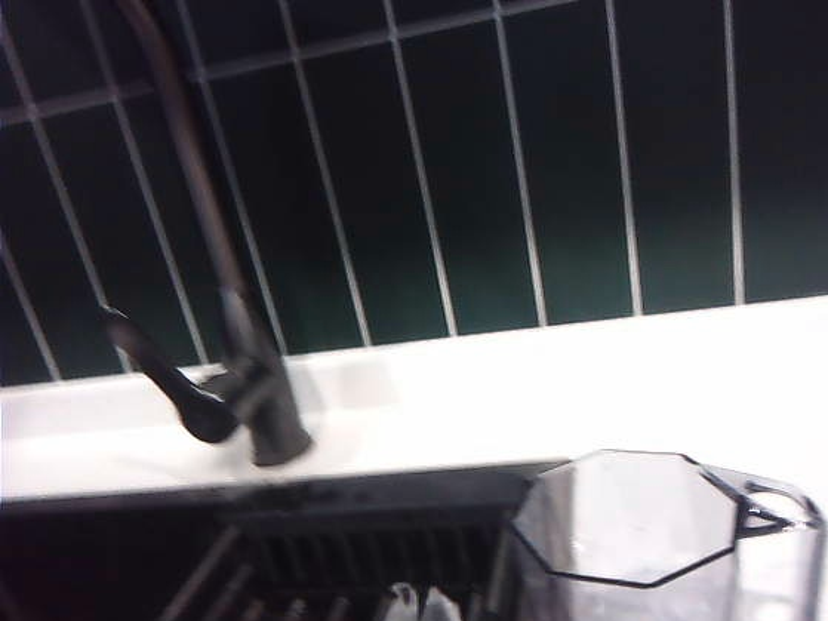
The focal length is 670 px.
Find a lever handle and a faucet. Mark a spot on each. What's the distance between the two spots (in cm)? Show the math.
Lever handle: at (205, 414), depth ≈ 45.7 cm
Faucet: at (252, 393), depth ≈ 48.8 cm
Gap across the image ≈ 2.5 cm
Depth gap = 48.8 − 45.7 = 3.1 cm
Straight-line distance = √(gap across the image² + depth gap²) = √(2.5² + 3.1²) = 4.0 cm
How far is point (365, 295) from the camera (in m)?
0.57
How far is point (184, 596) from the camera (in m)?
0.41
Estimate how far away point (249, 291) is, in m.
0.50
